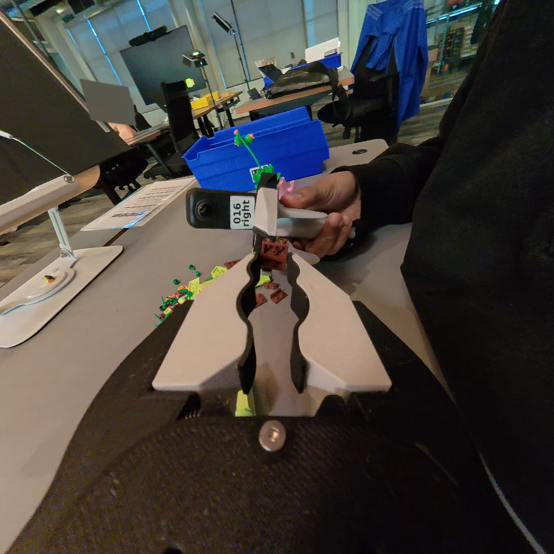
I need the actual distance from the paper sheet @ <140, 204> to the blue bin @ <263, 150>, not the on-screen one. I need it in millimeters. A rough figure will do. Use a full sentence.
The distance from the paper sheet @ <140, 204> to the blue bin @ <263, 150> is 393 mm.
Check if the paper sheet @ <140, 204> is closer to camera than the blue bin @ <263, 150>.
No
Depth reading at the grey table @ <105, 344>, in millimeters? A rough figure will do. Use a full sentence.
The photo places the grey table @ <105, 344> at a depth of 273 mm.
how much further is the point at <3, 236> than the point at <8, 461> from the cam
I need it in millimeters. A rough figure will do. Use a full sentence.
Measured from the camera, the point at <3, 236> sits behind the point at <8, 461> by 3143 mm.
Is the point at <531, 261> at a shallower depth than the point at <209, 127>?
Yes
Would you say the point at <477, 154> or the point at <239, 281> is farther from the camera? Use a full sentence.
Checking the point at <477, 154> against the point at <239, 281>, the farther from the camera turns out to be the point at <477, 154>.
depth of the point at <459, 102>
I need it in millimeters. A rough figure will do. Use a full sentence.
Seen from the camera, the point at <459, 102> lies at a depth of 238 mm.
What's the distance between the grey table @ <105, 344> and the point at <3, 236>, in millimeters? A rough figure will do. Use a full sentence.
The straight-line distance between the grey table @ <105, 344> and the point at <3, 236> is 4868 mm.
